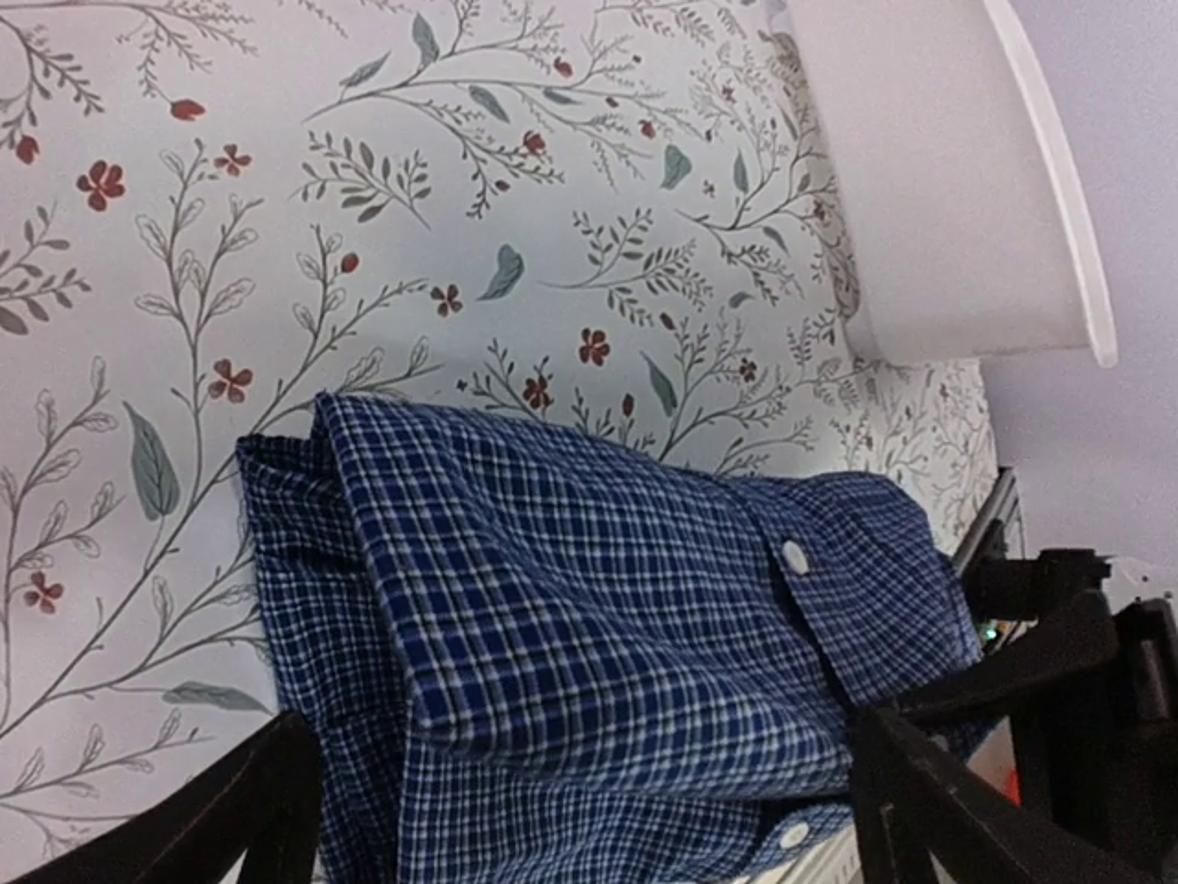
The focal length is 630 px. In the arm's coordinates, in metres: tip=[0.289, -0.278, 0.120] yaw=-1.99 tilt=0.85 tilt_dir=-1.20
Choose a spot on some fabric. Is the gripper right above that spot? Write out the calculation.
Fabric: pixel (571, 658)
Going straight down, the gripper lands at: (499, 710)
Offset right in the picture ≈ 0.016 m
Offset up in the picture ≈ 0.008 m
Picture right, in the arm's axes = (cos(yaw), sin(yaw)) = (cos(-1.99), sin(-1.99)) = (-0.407, -0.913)
Picture up, in the arm's axes = (-sin(yaw), cos(yaw)) = (0.913, -0.407)
Move = offset right × picture right + offset up × picture up = 0.016 × (-0.407, -0.913) + 0.008 × (0.913, -0.407) = (0.001, -0.018) m
New position = tip + move = (0.289, -0.278) + (0.001, -0.018) = (0.290, -0.296) m
Distance to move = √(0.001² + (-0.018)²) = 0.018 m
Lined up (within 0.02 m)? 0.018 < 0.02, so yes
